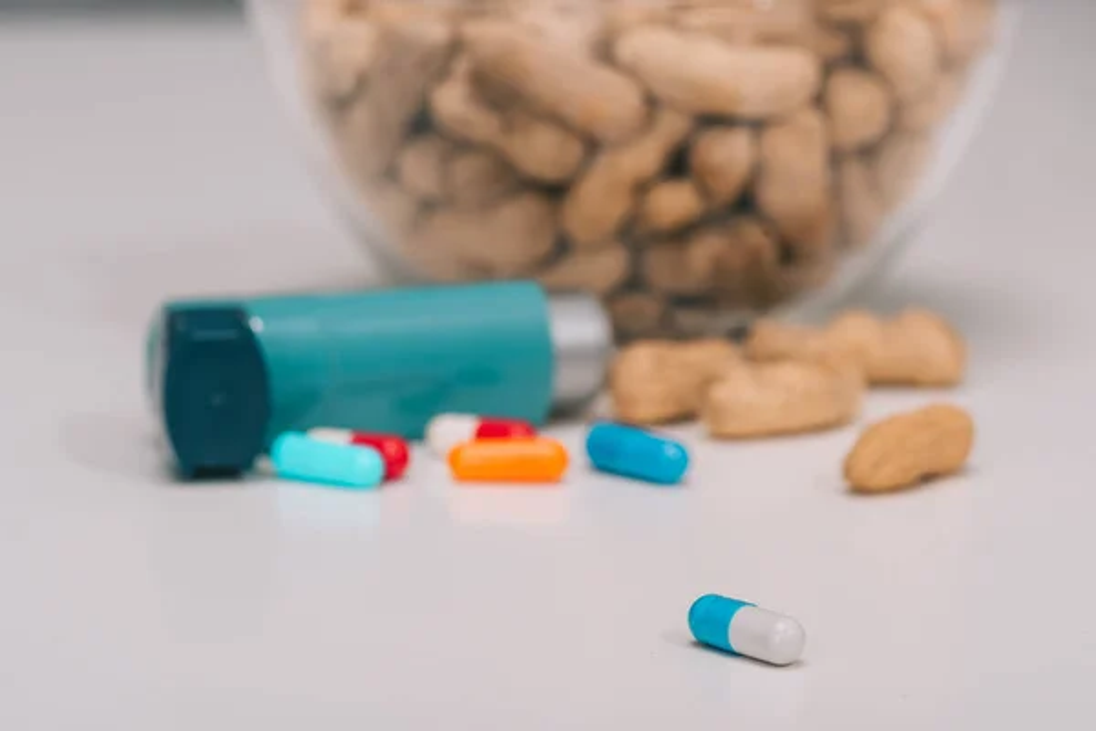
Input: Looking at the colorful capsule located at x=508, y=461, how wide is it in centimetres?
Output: 0.7cm wide.
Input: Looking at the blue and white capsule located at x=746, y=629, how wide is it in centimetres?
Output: 0.7cm wide.
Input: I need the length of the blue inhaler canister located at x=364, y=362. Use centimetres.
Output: It's about 7.8cm long.
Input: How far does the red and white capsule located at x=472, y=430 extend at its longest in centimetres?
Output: It's about 1.8cm long.
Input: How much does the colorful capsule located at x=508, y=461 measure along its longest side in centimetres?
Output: 1.9cm end to end.
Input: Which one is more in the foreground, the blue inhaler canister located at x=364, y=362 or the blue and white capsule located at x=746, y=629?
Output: The blue and white capsule, by the look of it.
